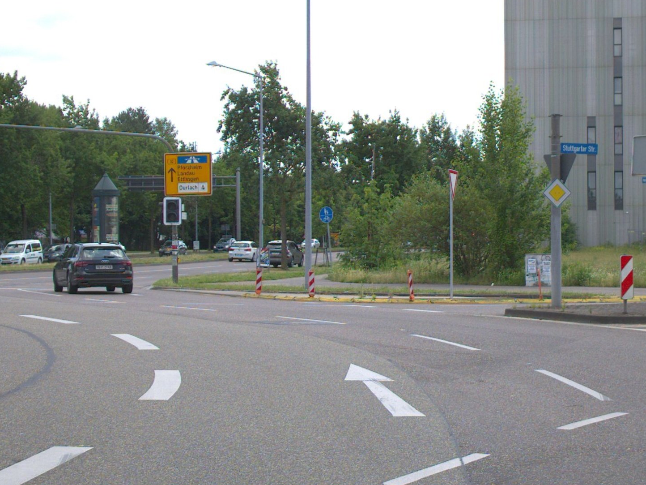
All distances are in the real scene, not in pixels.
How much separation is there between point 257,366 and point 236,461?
6.72 metres

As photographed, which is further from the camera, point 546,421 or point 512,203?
point 512,203

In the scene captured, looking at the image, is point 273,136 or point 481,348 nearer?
point 481,348

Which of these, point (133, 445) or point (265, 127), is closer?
point (133, 445)

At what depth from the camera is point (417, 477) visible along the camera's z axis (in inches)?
350

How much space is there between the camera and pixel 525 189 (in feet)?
159

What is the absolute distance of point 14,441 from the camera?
10072 millimetres

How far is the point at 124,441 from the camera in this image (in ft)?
33.3

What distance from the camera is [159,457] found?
31.0 ft

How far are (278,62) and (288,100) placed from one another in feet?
6.74

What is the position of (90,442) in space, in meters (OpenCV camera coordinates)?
(-1.53, 1.30, 10.12)

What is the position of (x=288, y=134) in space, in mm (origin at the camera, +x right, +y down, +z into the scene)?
(-1776, -5474, 78392)

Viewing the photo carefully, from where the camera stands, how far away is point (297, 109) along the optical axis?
7725 cm

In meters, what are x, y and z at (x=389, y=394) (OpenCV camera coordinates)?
(0.59, 1.33, 13.49)

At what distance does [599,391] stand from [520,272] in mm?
35270

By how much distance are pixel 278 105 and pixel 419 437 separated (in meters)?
67.4

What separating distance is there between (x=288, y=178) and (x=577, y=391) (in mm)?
65414

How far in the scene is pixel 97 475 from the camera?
28.9ft

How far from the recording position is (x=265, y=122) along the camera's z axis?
78244 mm

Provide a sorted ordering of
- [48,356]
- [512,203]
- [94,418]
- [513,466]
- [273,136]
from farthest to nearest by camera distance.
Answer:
[273,136] > [512,203] > [48,356] > [94,418] > [513,466]

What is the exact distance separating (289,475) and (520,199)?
4061 cm

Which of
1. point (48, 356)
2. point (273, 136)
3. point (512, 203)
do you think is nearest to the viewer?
point (48, 356)

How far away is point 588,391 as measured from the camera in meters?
14.3
